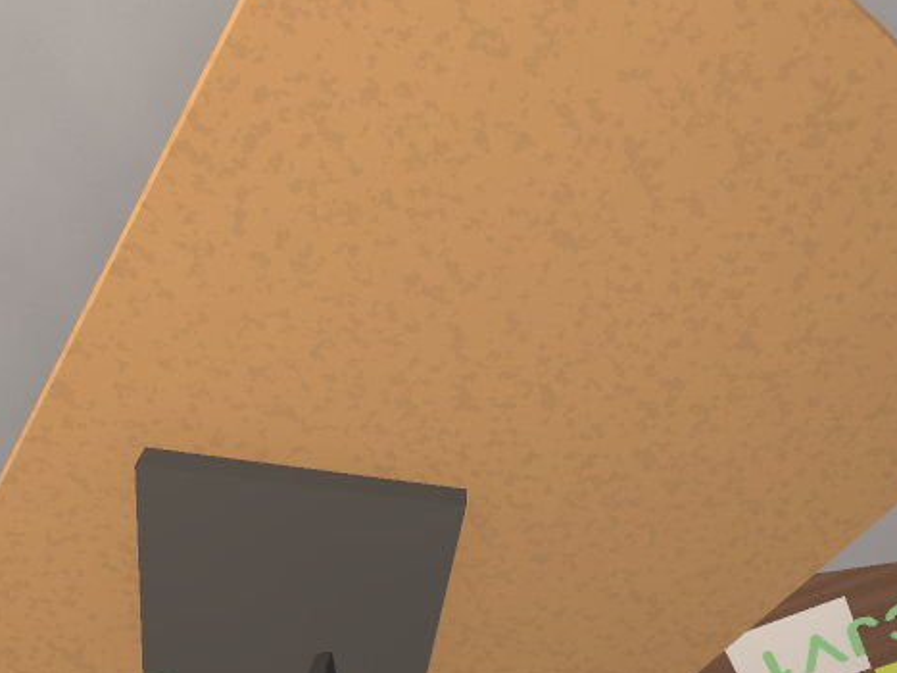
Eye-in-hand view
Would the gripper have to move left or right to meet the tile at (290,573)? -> The tile at (290,573)? left.
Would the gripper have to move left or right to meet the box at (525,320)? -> The box at (525,320)? left.
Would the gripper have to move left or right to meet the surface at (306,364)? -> The surface at (306,364)? left.
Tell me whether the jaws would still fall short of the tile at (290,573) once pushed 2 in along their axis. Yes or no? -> no
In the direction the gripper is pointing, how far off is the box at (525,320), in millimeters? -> Approximately 33 mm.
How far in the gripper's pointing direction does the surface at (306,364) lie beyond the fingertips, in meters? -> About 0.03 m along the axis.
